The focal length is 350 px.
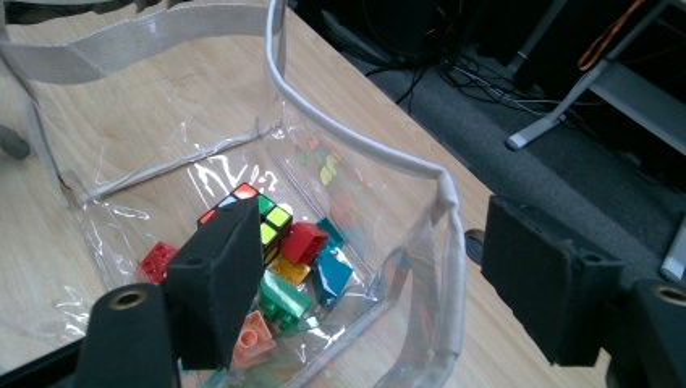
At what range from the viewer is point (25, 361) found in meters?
0.243

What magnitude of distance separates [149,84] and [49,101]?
9.9cm

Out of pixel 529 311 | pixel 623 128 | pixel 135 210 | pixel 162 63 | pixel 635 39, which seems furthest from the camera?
pixel 623 128

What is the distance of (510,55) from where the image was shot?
2.060 meters

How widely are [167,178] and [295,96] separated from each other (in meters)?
0.237

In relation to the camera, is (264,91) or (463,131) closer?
(264,91)

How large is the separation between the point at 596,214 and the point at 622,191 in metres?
0.283

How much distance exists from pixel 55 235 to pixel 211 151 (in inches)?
6.10

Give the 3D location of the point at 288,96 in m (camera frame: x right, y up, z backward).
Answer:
(-0.027, 0.049, -0.177)

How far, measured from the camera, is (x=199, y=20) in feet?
0.846

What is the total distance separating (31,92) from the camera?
205mm

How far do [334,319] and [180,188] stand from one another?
197 millimetres

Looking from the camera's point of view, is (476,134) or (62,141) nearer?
(62,141)

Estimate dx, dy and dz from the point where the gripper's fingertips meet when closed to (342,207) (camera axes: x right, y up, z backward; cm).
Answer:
(-0.9, -0.8, -27.1)

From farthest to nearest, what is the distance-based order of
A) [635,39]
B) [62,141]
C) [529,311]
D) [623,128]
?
[623,128] > [635,39] > [62,141] > [529,311]

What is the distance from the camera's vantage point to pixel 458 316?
0.434 ft

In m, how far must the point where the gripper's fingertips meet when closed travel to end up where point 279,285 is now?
0.193

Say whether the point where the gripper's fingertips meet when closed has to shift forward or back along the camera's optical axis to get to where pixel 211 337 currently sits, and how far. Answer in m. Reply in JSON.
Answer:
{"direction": "back", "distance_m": 0.045}

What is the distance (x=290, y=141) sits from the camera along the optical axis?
1.371ft

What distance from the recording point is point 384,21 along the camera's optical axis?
1617 millimetres

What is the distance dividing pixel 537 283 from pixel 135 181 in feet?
1.170

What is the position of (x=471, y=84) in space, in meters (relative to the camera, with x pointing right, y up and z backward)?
(0.683, 0.578, -1.858)

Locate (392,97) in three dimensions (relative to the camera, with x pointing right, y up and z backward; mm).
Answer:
(230, 444, -1625)

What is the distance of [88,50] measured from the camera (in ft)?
0.657

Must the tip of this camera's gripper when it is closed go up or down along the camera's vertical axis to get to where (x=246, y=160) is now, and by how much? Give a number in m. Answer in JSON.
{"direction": "up", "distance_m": 0.043}

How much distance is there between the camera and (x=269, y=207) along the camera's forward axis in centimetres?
29.3

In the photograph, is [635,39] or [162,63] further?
[635,39]
